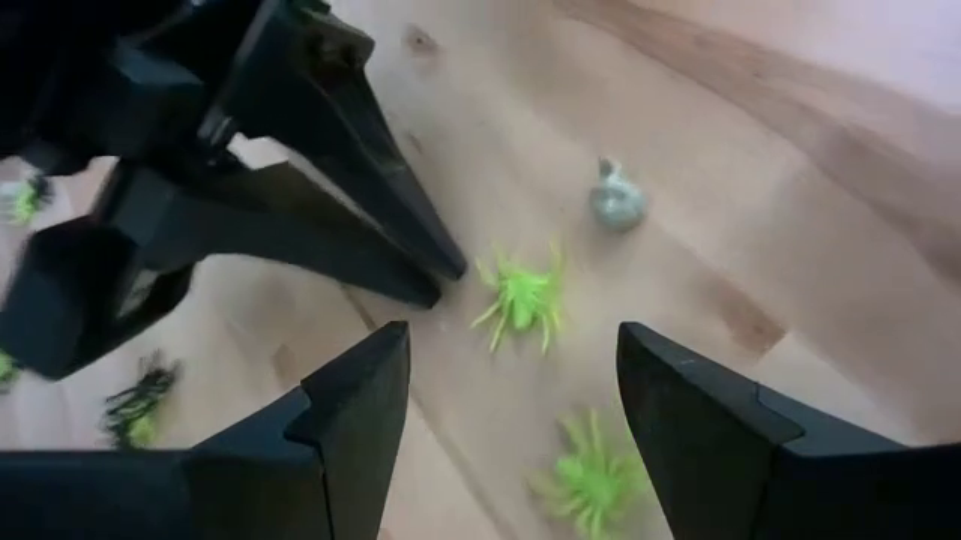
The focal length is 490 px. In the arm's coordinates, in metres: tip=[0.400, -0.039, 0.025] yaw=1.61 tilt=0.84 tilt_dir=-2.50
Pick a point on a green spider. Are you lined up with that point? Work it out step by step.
Green spider: at (529, 290)
Spot straight below the gripper: (567, 359)
Gap right in the picture ≈ -0.010 m
Gap up in the picture ≈ 0.019 m
Picture right, in the arm's axes = (cos(yaw), sin(yaw)) = (cos(1.61), sin(1.61)) = (-0.039, 0.999)
Picture up, in the arm's axes = (-sin(yaw), cos(yaw)) = (-0.999, -0.039)
Move = gap right × picture right + gap up × picture up = -0.010 × (-0.039, 0.999) + 0.019 × (-0.999, -0.039) = (-0.019, -0.011) m
New position = tip + move = (0.400, -0.039) + (-0.019, -0.011) = (0.381, -0.050) m
Distance to move = √((-0.019)² + (-0.011)²) = 0.022 m
Lined up (within 0.02 m)? 0.022 ≥ 0.02, so no
